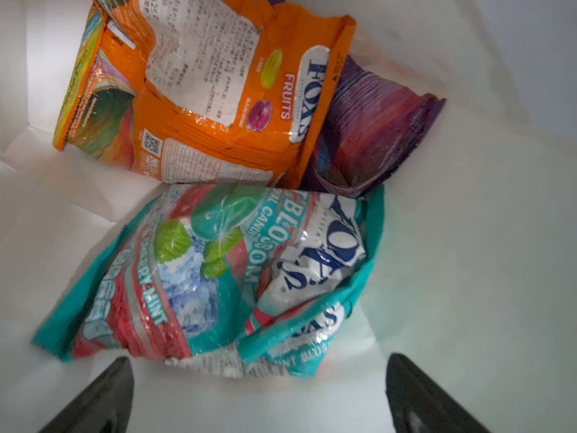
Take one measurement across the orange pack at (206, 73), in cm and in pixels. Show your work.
True size ≈ 15.0 cm
Edges: (83, 36), (326, 110)
Apparent size = √((326 - 83)² + (110 - 36)²) = 254 px
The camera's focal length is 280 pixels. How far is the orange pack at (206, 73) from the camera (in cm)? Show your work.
Distance from the camera = focal length × true size / apparent size = 280 × 15.0 / 254 = 16.5 cm
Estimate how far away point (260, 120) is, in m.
0.16
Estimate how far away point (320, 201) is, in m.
0.17
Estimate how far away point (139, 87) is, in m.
0.17
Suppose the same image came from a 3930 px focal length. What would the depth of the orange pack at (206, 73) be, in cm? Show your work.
Distance from the camera = focal length × true size / apparent size = 3930 × 15.0 / 254 = 232.1 cm
